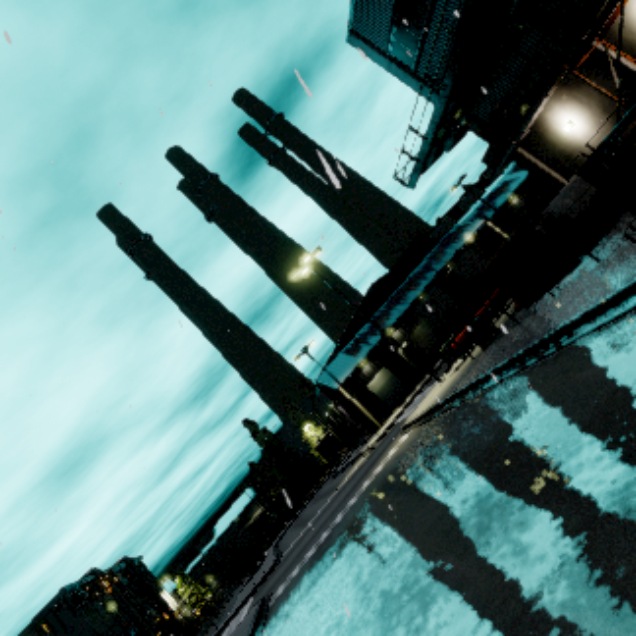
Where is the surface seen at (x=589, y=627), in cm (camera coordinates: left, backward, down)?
(-209, -557, 228)

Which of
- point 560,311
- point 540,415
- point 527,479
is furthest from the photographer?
point 560,311

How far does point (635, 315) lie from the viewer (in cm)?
1107

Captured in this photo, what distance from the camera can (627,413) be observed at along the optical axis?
8.13m

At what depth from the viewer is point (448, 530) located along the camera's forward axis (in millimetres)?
11880

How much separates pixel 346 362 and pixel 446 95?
145 feet

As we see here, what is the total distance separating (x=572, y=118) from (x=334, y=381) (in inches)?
1682

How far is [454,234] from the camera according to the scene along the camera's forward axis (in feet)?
234

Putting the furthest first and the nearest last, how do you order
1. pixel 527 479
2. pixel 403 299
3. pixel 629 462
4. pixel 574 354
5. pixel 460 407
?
pixel 403 299 → pixel 460 407 → pixel 574 354 → pixel 527 479 → pixel 629 462

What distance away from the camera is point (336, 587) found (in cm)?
1836

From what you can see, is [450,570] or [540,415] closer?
[450,570]

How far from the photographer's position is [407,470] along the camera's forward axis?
77.3 ft

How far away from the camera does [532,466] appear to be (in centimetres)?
1010

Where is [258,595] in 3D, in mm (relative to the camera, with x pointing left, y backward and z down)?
(4063, -45837, 17536)

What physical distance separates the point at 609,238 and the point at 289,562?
100ft

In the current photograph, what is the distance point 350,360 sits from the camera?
65.9 m

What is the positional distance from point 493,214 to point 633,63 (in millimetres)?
54087

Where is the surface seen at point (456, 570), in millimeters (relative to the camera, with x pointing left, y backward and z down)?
(-1916, -9814, 3361)

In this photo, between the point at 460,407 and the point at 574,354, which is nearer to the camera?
the point at 574,354

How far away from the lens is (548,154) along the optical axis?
2808 centimetres

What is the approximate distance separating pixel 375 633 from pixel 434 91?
25.0 metres

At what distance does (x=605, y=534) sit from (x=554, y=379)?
6.94m

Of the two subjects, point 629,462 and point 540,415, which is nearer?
point 629,462
